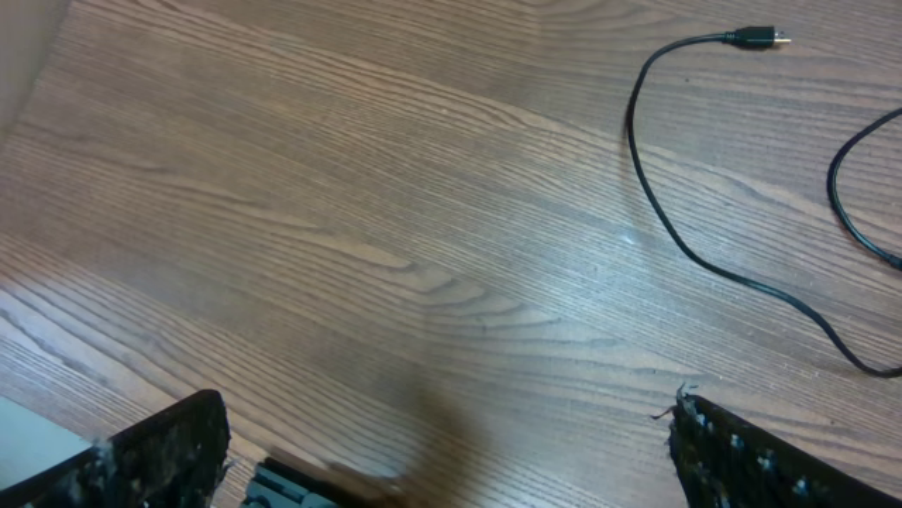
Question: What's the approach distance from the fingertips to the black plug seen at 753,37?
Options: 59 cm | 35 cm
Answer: 35 cm

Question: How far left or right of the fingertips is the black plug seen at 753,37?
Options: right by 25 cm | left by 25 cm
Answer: right by 25 cm

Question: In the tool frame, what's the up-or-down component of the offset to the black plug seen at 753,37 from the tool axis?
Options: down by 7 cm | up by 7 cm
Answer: up by 7 cm

